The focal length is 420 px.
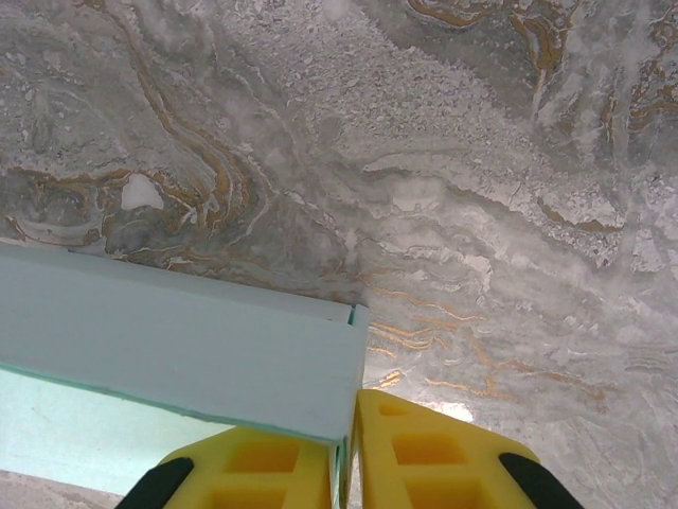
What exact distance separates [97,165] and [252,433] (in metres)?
0.18

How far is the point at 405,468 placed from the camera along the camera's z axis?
0.06m

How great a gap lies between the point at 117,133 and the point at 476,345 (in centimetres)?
20.1

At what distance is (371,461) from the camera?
0.205ft

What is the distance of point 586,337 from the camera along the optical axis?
7.59 inches

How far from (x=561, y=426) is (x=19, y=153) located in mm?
298

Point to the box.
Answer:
(180, 345)

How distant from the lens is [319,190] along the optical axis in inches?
7.67

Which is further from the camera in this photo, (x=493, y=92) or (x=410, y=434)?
(x=493, y=92)

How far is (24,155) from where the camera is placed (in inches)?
7.99

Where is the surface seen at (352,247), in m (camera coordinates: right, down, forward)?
(0.006, -0.003, 0.197)

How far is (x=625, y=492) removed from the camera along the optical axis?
199mm

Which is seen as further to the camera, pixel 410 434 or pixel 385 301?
pixel 385 301

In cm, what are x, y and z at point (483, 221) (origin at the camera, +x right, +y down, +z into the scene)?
(6.6, -1.6, 19.1)

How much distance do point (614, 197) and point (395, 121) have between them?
0.10 metres

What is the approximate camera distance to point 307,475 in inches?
2.38

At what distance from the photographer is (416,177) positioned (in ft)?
0.63
